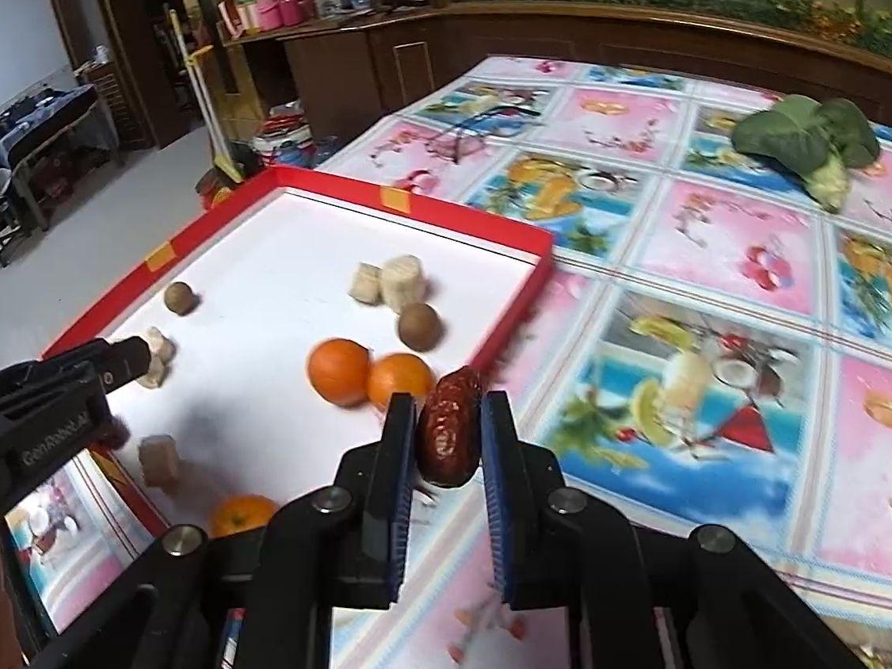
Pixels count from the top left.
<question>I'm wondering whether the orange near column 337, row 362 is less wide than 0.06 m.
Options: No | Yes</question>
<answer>Yes</answer>
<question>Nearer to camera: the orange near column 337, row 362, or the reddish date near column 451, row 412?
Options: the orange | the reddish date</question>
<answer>the reddish date</answer>
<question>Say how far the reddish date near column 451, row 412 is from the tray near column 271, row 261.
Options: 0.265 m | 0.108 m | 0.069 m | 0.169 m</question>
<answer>0.265 m</answer>
